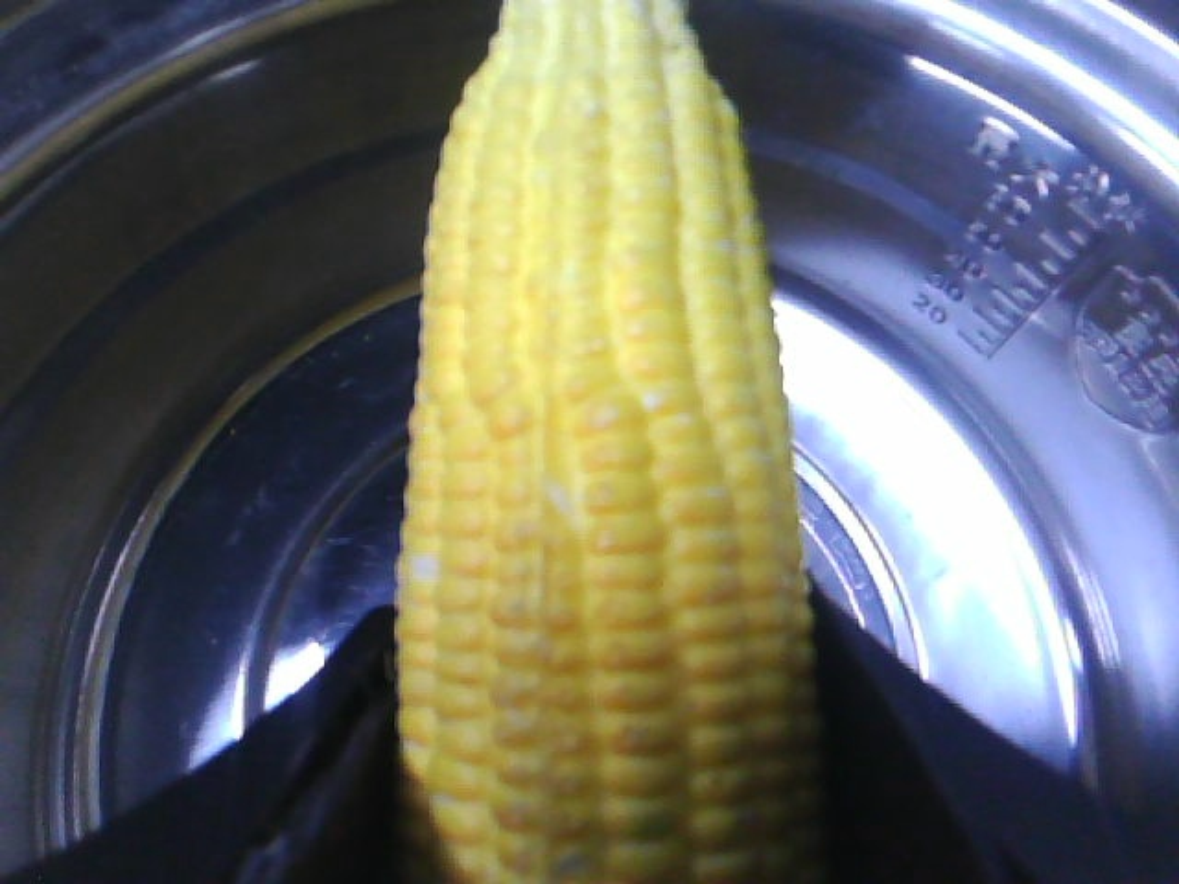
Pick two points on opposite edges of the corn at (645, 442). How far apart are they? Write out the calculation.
Real size ≈ 4.0 cm
Endpoints: (409, 449), (788, 438)
Size in pixels = √((788 - 409)² + (449 - 438)²) = 379 px
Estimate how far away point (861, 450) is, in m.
0.182
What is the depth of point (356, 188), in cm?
16.2
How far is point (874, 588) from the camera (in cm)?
18.2
